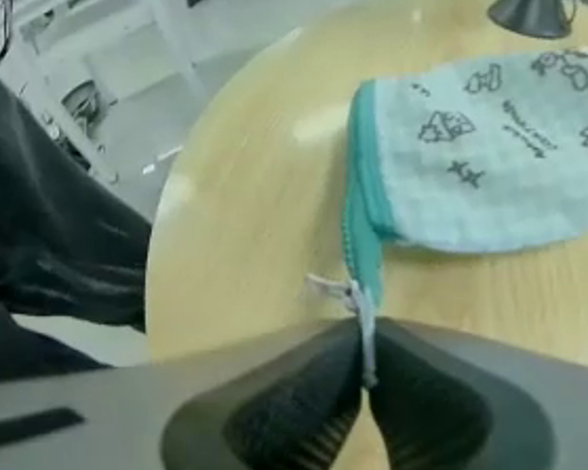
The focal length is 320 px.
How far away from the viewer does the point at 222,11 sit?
6.874ft

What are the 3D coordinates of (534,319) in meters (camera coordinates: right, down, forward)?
(0.106, 0.044, 0.121)

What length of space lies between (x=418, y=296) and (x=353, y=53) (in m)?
0.220

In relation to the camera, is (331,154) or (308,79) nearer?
(331,154)

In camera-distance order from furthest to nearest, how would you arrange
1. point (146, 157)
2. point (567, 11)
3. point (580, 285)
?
point (146, 157), point (567, 11), point (580, 285)

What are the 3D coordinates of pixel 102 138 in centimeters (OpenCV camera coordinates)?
(-101.7, -45.4, 155.0)

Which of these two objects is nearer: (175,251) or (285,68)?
(175,251)

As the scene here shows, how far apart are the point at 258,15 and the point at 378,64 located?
2.215 m

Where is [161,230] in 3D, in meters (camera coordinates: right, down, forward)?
(-0.081, -0.001, 0.197)

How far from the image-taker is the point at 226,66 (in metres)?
1.665

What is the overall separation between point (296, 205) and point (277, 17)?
7.262ft

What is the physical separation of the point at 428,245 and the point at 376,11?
0.942 ft

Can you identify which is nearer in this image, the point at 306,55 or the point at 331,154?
the point at 331,154

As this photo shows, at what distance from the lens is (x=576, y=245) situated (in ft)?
0.413

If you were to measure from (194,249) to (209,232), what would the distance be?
1.3cm

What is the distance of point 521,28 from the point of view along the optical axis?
22.1 centimetres

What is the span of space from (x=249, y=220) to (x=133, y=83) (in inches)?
79.90

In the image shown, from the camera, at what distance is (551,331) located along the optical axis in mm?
116

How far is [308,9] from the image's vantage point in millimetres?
1849

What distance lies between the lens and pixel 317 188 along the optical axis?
18.8cm

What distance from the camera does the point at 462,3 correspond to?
27.1 centimetres

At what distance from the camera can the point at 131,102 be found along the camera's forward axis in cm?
166.1

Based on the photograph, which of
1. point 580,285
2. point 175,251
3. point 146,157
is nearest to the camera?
point 580,285
